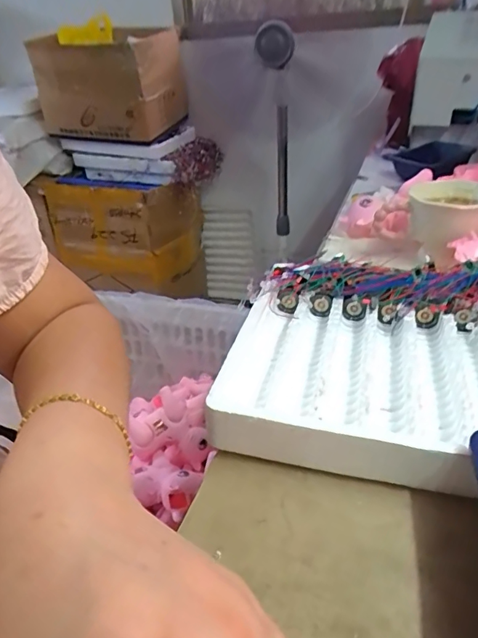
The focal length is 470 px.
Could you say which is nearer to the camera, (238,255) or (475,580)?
(475,580)

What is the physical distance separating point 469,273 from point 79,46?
4.208ft

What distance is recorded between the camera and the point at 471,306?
1.388 ft

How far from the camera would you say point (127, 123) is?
1344mm

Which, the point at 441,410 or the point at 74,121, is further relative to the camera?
the point at 74,121

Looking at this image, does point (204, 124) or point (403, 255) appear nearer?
point (403, 255)

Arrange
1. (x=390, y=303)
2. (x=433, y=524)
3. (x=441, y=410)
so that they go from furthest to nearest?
(x=390, y=303)
(x=441, y=410)
(x=433, y=524)

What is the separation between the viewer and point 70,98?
135.2 cm

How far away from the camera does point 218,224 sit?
1.769 m

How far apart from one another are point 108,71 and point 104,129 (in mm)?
162

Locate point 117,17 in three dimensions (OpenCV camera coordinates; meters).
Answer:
(-0.330, -0.820, 1.282)

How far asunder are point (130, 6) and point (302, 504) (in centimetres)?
140.1

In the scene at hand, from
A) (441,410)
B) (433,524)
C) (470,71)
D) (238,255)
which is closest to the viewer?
(433,524)

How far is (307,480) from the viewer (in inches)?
12.50

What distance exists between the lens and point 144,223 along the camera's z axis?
1376mm

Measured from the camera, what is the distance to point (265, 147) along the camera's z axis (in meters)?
1.388

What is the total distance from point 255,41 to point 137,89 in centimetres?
33.5

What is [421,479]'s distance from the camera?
295mm

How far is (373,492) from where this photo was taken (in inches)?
12.06

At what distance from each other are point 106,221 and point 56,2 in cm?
58.2

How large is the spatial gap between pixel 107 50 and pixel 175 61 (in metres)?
0.271

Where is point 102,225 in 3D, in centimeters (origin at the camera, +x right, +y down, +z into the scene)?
(-42.0, -28.7, 144.7)

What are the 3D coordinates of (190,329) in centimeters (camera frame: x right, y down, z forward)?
(-12.1, 2.6, 118.2)
